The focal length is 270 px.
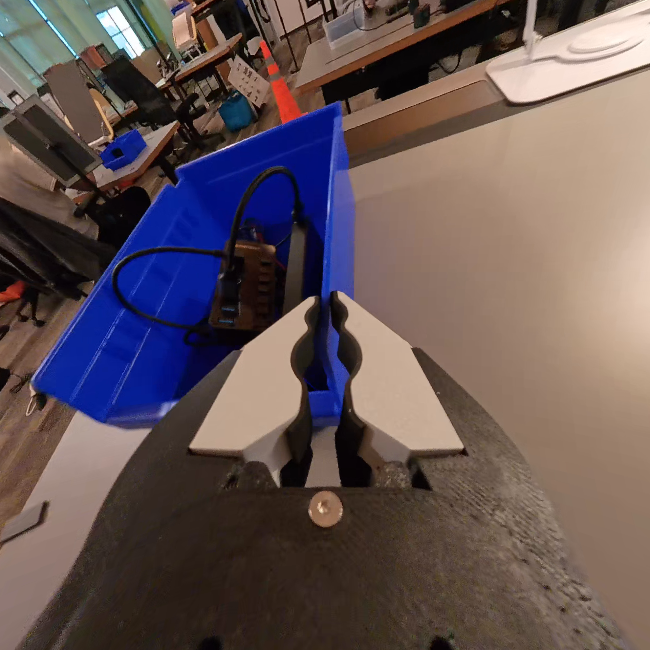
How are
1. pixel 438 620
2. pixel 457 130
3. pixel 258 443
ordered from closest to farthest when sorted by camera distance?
pixel 438 620 → pixel 258 443 → pixel 457 130

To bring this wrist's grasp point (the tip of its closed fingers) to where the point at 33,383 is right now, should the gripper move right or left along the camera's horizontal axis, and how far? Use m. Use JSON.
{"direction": "left", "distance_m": 0.195}

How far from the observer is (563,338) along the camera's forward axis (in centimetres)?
18.2

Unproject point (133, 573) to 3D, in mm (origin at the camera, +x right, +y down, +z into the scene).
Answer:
(-30, 39, 43)

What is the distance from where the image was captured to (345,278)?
0.203 meters

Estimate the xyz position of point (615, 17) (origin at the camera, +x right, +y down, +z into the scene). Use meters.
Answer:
(0.385, -0.408, 0.361)

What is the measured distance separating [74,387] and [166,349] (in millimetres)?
76

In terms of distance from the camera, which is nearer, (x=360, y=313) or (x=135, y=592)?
(x=135, y=592)

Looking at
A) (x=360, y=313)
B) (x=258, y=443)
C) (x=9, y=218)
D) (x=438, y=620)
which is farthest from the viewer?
(x=9, y=218)

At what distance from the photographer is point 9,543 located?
24.5 cm

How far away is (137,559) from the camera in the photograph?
0.045 metres

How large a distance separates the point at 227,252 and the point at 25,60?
766.3 centimetres

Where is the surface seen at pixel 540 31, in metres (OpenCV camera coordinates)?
(1.495, -2.041, 1.895)

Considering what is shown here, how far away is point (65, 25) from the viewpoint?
4546 millimetres

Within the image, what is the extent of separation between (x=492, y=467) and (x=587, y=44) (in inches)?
21.65

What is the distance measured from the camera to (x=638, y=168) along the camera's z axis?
233 millimetres

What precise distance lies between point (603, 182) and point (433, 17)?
1.544 metres

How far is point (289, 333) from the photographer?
0.103m

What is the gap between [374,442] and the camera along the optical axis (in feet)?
0.221

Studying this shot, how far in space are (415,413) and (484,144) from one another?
379 millimetres

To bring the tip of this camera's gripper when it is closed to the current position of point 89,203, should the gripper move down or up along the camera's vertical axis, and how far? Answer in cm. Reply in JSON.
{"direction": "up", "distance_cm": 70.1}

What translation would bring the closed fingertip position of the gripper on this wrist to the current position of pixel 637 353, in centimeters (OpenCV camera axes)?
(18.8, 3.3, 1.2)

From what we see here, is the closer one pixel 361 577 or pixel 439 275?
pixel 361 577

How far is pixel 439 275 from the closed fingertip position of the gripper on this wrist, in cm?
14.0

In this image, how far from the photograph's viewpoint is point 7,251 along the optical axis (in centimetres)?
147.1

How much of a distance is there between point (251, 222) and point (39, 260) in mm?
1878
